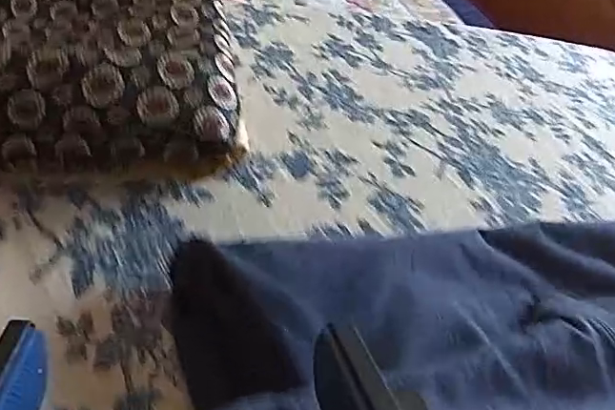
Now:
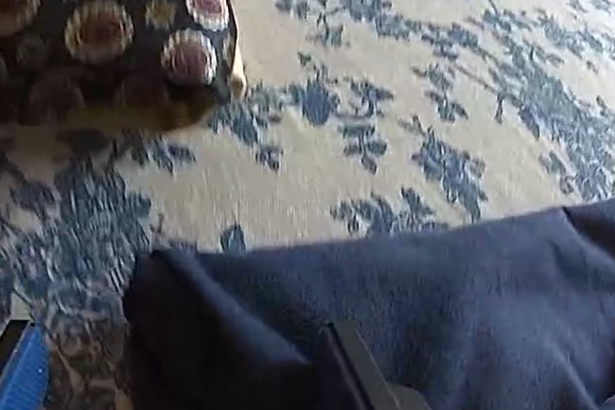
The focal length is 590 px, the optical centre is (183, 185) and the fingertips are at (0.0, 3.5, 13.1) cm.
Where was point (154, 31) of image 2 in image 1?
[190, 107]
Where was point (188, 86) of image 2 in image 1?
[211, 143]
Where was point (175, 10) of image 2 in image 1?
[202, 94]
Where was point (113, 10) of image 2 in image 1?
[166, 93]
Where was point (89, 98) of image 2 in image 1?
[147, 152]
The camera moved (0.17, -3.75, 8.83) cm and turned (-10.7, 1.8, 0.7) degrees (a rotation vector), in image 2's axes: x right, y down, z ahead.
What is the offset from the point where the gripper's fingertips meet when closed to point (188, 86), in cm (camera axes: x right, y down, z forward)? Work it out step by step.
Same point in image 1: (211, 143)
Lens distortion: small
Without the rotation = (211, 143) rotated by (10.7, -1.8, -0.7) degrees = (192, 29)
Disparity in y = 29 - 86 = -57 px
Pixels from centre = 29 - 185 = -156 px
Depth = (focal length * move down - pixels from centre * move ahead) / disparity = (590 * (-3.75) - (-156) * 8.83) / (-57) = (-2212.5 - (-1377.48)) / (-57) = -835.02 / (-57) = 14.6 cm
Right of the camera = (x - centre x) * depth / focal length = (188 - 183) * 14.6 / 590 = 0.1 cm
Down from the camera = (y - centre y) * depth / focal length = (86 - 185) * 14.6 / 590 = -2.4 cm
From the fingertips = (right, down, depth) - fingertips = (0.1, -2.4, 14.6) - (0.0, 3.5, 13.1) = (0.1, -5.9, 1.5) cm
Between the fingers? no
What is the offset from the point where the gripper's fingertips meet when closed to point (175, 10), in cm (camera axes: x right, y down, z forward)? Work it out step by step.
Same point in image 1: (202, 94)
Lens distortion: too large to triangulate
Depth ~ 14.3 cm
Right of the camera ~ -0.2 cm
Down from the camera ~ -4.4 cm
From the fingertips = (right, down, depth) - fingertips = (-0.2, -4.4, 14.3) - (0.0, 3.5, 13.1) = (-0.2, -7.9, 1.2) cm
Between the fingers? no
